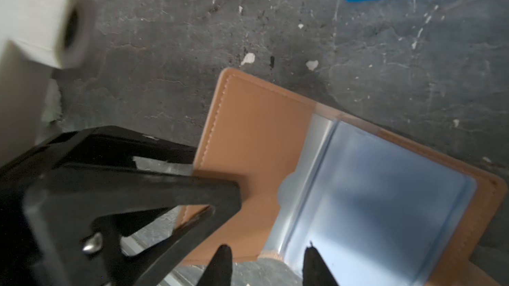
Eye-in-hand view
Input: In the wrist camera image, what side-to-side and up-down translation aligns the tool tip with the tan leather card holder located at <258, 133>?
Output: Roughly 0.7 cm to the left and 2.7 cm up.
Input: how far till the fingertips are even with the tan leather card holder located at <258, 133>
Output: Roughly 5.0 cm ahead of the tips.
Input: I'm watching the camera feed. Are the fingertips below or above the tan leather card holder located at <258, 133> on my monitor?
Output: The fingertips appear below the tan leather card holder located at <258, 133> in the image.
